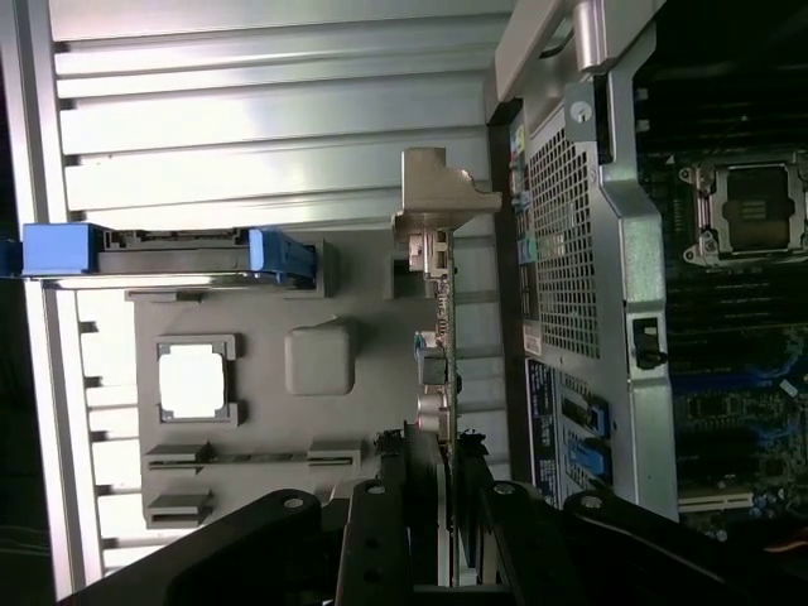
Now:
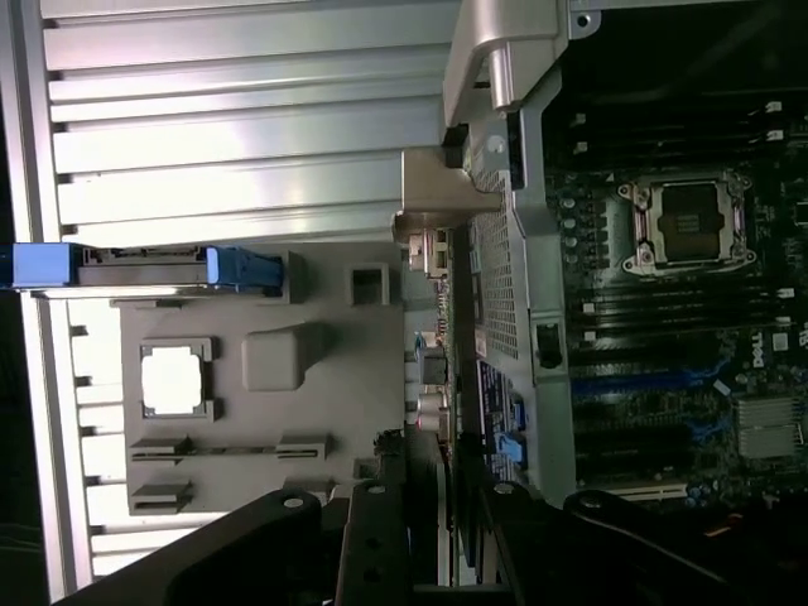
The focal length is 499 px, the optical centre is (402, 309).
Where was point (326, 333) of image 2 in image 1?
[360, 331]
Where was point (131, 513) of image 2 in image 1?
[148, 526]
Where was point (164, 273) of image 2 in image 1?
[197, 259]
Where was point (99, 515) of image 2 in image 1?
[111, 528]
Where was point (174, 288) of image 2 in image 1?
[208, 277]
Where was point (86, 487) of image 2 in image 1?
[97, 497]
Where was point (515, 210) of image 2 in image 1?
[603, 187]
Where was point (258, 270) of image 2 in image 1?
[296, 258]
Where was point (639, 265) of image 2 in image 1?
[701, 255]
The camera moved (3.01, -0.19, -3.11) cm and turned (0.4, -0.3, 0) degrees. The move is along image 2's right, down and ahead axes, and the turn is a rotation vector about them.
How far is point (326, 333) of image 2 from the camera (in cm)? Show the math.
Match in image 1: (360, 331)
Lens distortion: small
Without the rotation = (360, 331) rotated by (-0.4, 0.3, 0) degrees = (363, 334)
Parallax in x = 363 - 326 = 37 px
Pixels from centre = 363 - 402 = -39 px
Depth = (focal length · move right - pixels from centre · move ahead) / parallax = (499 · 3.01 - (-39) · (-3.11)) / 37 = (1501.99 - 121.29) / 37 = 1380.7 / 37 = 37.3 cm
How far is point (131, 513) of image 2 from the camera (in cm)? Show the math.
Match in image 1: (148, 526)
Lens distortion: small
Without the rotation = (148, 526) rotated by (-0.4, 0.3, 0) degrees = (151, 530)
Parallax in x = 151 - 131 = 20 px
Pixels from centre = 151 - 402 = -251 px
Depth = (focal length · move right - pixels from centre · move ahead) / parallax = (499 · 3.01 - (-251) · (-3.11)) / 20 = (1501.99 - 780.61) / 20 = 721.38 / 20 = 36.1 cm
